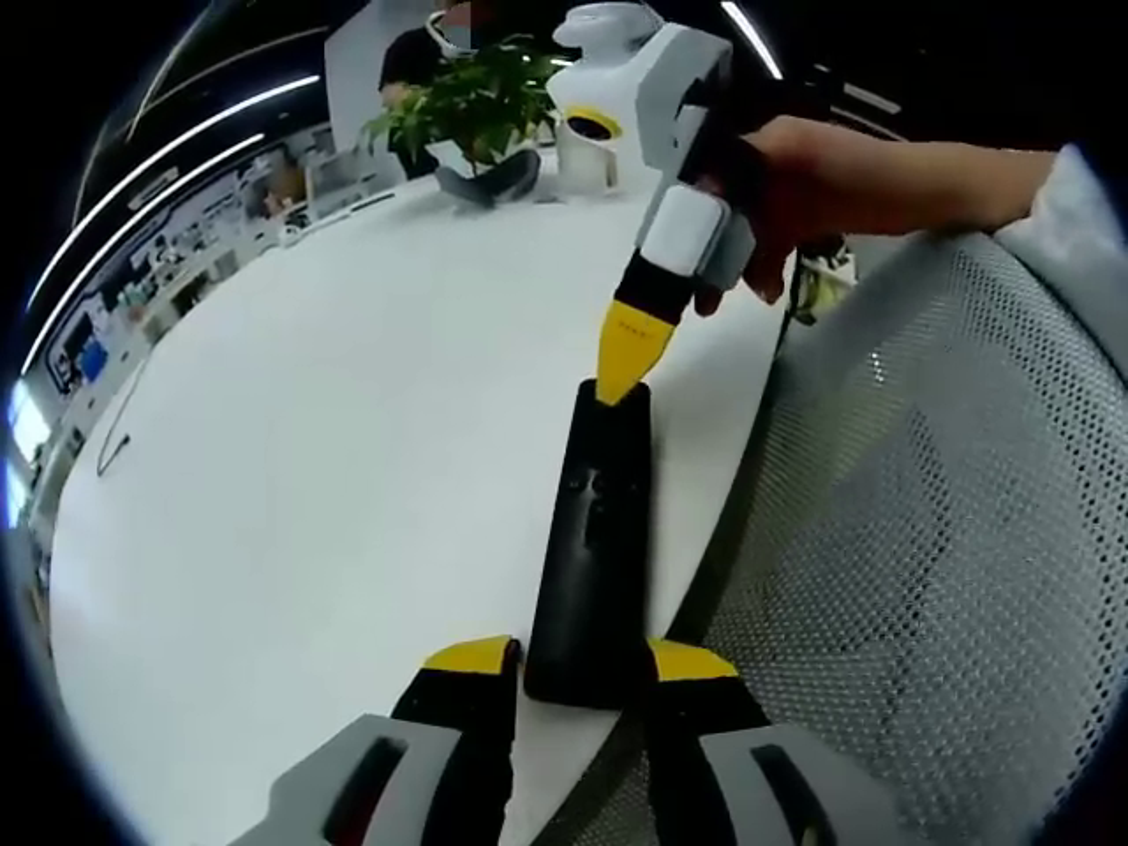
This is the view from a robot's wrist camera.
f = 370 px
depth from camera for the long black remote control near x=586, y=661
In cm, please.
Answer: 11
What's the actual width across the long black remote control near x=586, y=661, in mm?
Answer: 38
